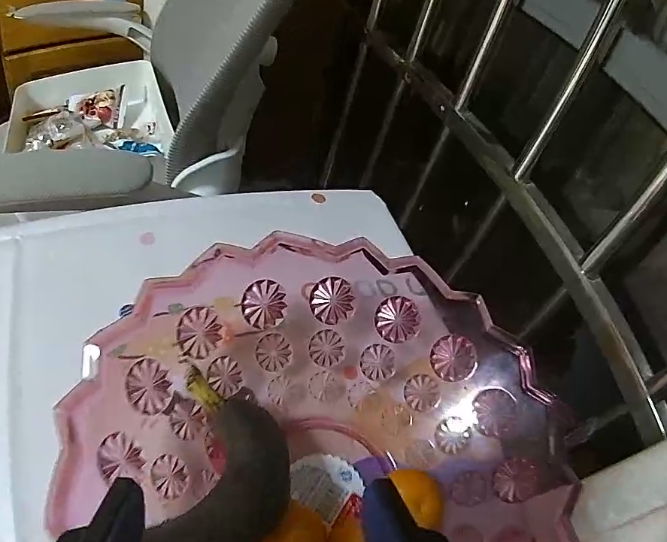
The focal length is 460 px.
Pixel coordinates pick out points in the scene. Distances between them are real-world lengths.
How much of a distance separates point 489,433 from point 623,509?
0.099 meters

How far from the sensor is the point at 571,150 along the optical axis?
379mm

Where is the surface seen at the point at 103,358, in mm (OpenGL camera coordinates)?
(-109, -39, -198)

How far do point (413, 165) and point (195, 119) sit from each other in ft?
0.933

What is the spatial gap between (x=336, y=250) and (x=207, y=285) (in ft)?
0.263

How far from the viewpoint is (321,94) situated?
2.655ft

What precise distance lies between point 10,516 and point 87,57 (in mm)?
959

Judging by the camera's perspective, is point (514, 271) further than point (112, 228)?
Yes

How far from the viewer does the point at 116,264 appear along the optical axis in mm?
316

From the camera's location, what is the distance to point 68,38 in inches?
31.17

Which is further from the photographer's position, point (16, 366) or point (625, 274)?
point (625, 274)

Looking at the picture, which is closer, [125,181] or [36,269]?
[36,269]

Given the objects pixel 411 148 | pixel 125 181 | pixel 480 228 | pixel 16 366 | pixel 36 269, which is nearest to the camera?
pixel 16 366

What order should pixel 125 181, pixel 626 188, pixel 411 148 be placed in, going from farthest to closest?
pixel 411 148, pixel 125 181, pixel 626 188

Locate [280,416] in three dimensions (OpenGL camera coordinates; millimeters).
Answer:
(-32, -88, -272)

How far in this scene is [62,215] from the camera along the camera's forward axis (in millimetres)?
344

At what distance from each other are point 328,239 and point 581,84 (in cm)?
27.5

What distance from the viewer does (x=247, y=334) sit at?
26.6cm

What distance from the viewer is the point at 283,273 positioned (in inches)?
10.80

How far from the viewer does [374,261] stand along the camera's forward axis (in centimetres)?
28.6

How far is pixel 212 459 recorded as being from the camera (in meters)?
0.240

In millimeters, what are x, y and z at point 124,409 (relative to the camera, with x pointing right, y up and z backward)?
(-101, -65, -201)
